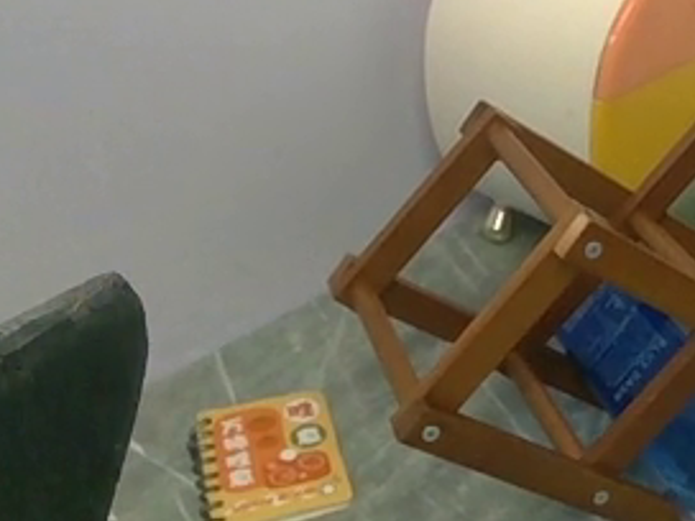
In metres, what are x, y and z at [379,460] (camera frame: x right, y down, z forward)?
(0.022, 0.120, 0.680)

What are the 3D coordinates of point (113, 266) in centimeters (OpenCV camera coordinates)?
(-14.5, 0.2, 73.0)

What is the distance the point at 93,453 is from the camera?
13.8 cm

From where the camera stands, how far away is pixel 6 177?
26.38 inches

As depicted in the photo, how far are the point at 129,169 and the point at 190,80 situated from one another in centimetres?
6.8

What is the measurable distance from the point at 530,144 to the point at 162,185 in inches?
10.91

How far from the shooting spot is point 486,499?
25.18 inches

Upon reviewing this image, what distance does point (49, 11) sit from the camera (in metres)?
0.65

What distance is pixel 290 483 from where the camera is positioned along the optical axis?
26.18 inches

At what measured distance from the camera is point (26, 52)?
25.50 inches

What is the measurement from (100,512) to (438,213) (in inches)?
16.39

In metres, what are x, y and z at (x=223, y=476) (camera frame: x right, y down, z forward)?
(-0.070, 0.126, 0.677)

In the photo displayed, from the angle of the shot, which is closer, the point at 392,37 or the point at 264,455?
the point at 264,455

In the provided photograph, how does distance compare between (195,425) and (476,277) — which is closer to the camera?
(195,425)

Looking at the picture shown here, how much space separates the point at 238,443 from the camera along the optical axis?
2.288 feet

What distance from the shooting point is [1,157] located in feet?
2.17

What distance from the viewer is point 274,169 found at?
774 mm

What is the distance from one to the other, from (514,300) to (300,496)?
24.9cm

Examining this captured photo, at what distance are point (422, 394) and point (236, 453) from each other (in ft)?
0.81

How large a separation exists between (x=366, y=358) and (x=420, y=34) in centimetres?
23.9
